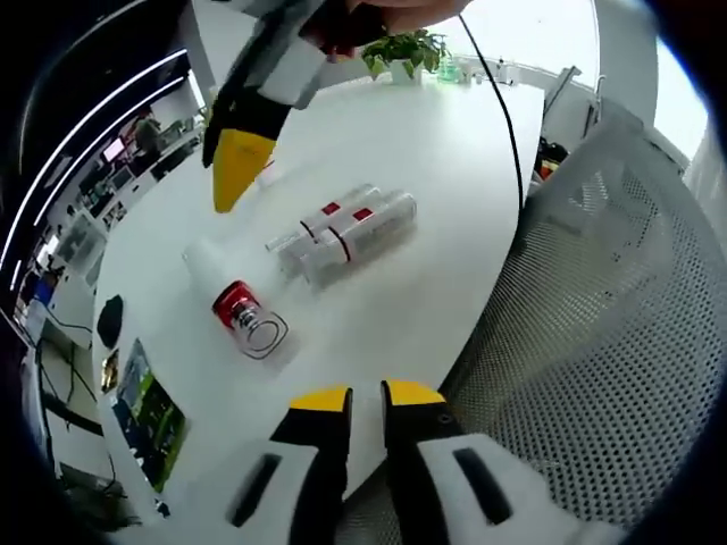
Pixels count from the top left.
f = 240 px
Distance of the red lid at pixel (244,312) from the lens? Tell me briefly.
16.4 cm, roughly.

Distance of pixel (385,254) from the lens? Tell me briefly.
21.4 cm, roughly.

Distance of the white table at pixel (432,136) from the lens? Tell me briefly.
37.1 cm, roughly.

